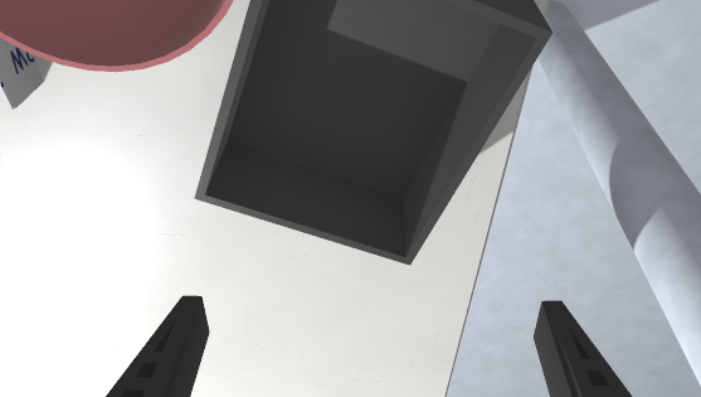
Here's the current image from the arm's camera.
Q: What's the depth of point column 524, row 395 in this frame? I need it in centimetres. Just the number.
A: 185.2
Q: Need the farther of the bin @ column 364, row 82 and point column 522, row 320 from the camera.
A: point column 522, row 320
Q: Does the gap between the lens and point column 22, row 119 exceed 30 cm?
A: Yes.
Q: In terms of depth, which comes first from the camera: point column 534, row 165 or point column 58, row 296?
A: point column 58, row 296
Q: I need to know if point column 134, row 116 is closer than 87 cm to the camera.
A: Yes.
Q: At what distance from the camera does point column 305, row 96 appear? I need it in centimetres. Just the number.
A: 33.7
Q: Please compute the straight-line distance between the bin @ column 364, row 82 and point column 58, row 296. I need it in centimetres. Just the number.
A: 30.3
